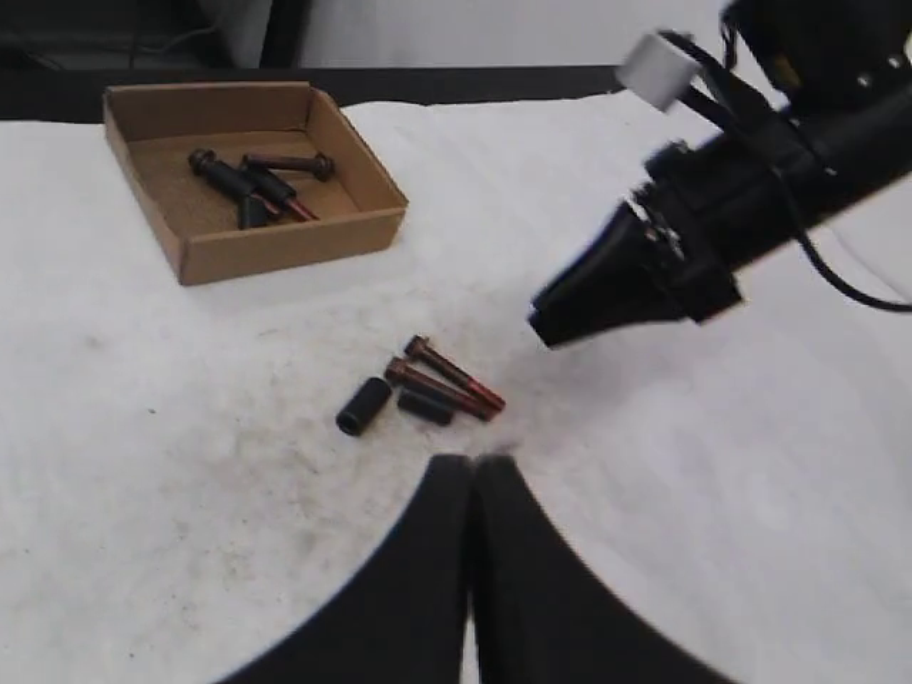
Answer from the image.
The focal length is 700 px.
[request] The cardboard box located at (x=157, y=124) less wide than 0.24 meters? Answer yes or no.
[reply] yes
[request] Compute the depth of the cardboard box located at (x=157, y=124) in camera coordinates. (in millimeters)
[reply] 502 millimeters
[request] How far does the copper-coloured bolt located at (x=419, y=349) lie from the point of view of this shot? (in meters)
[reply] 0.444 meters
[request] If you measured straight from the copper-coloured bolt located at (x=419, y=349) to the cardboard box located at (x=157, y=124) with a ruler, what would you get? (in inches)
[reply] 9.9 inches
